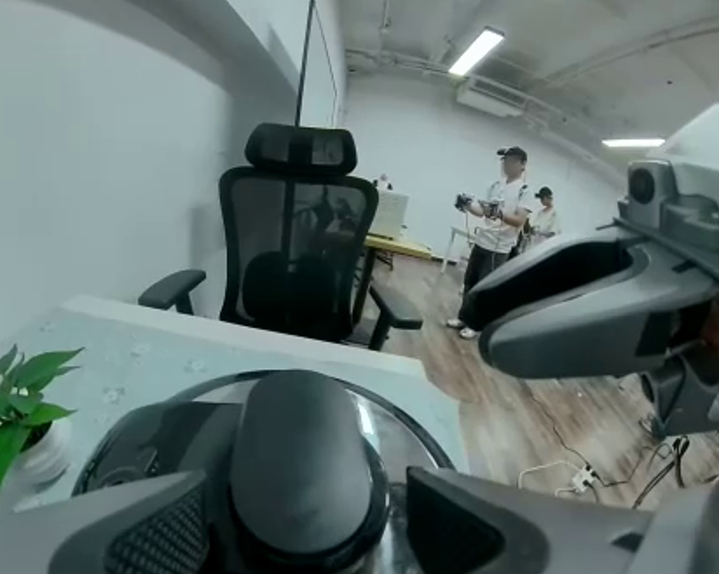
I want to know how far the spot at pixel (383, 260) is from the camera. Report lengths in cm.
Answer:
It's about 409.0 centimeters away.
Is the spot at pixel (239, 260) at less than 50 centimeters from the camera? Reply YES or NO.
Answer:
NO.
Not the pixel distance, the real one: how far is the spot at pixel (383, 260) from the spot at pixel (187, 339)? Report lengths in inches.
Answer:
152.7 inches
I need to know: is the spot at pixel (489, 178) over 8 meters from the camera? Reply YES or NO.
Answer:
NO.
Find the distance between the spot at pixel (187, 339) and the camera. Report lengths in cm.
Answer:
That's 28.2 centimeters.
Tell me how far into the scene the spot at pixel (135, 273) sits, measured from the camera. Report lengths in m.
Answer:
0.560 meters, roughly.
